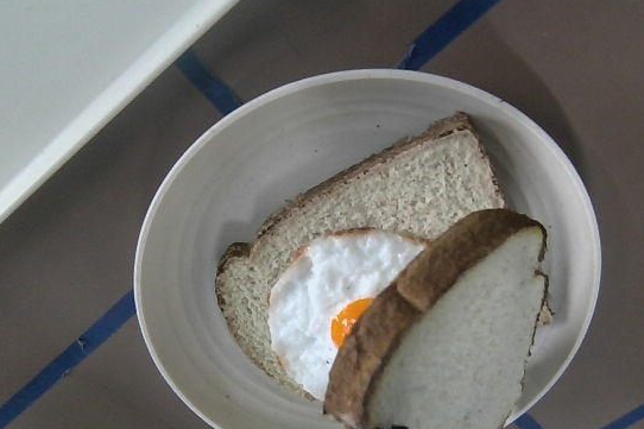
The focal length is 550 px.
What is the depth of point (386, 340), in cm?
14.1
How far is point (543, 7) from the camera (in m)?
0.209
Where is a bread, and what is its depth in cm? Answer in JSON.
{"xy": [433, 361], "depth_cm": 15.1}
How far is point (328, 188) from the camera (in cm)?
22.2
